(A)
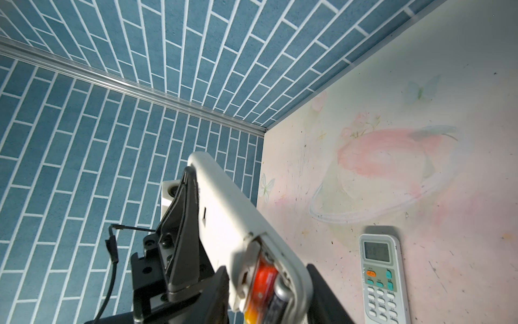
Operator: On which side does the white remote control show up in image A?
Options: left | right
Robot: right
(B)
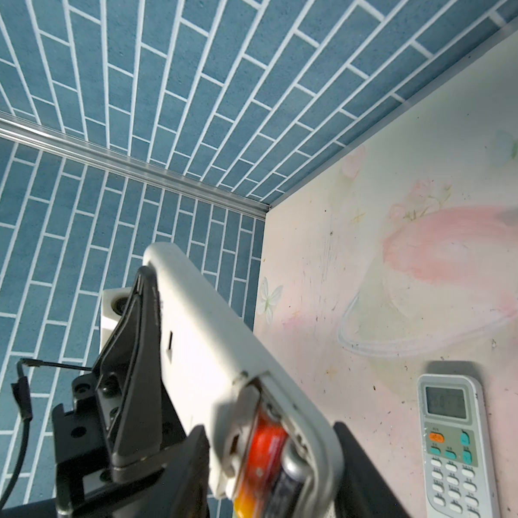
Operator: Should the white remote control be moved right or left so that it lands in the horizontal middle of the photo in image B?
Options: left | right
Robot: left
